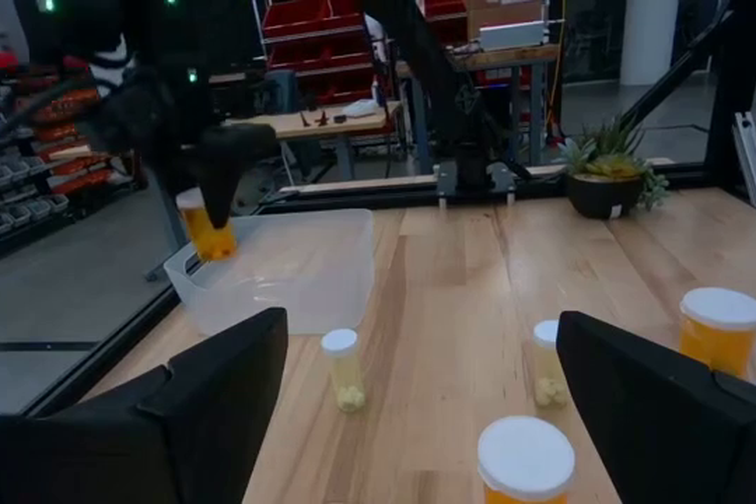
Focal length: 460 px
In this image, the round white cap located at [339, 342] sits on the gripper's left.
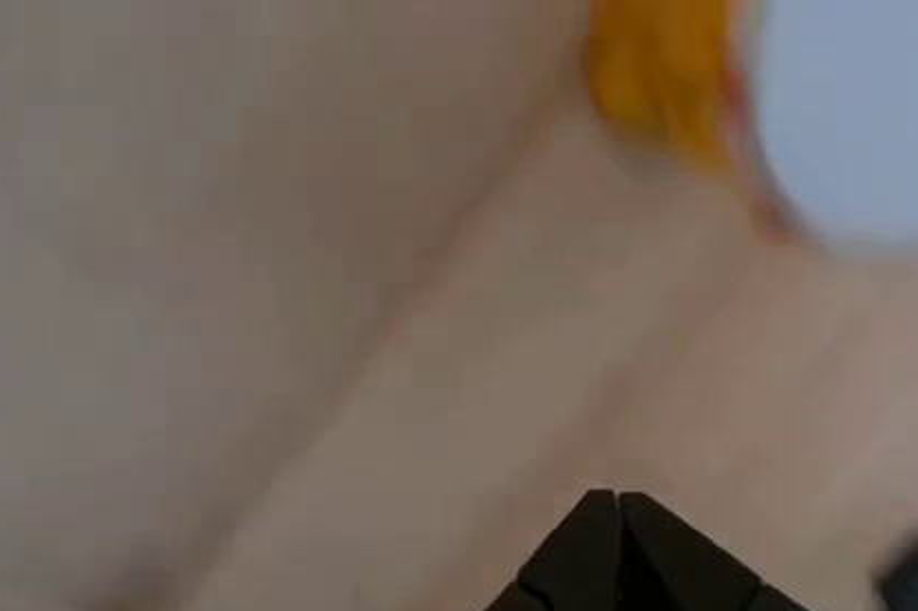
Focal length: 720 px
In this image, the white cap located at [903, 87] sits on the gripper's right.
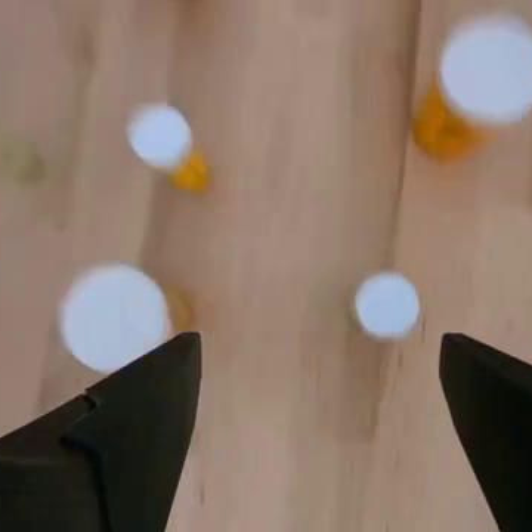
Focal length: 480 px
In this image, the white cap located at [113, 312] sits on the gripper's left.
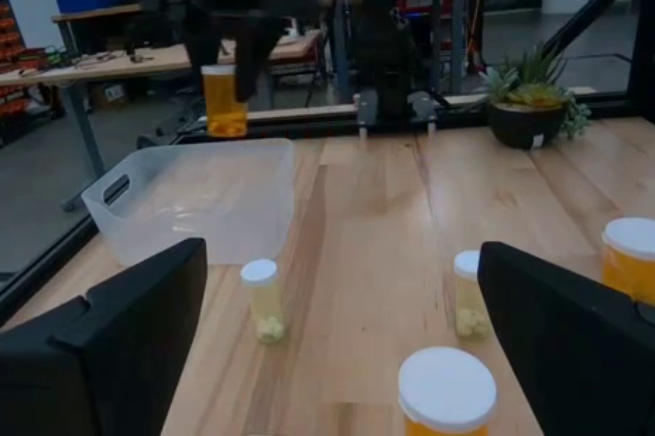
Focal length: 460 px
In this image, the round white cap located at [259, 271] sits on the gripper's left.
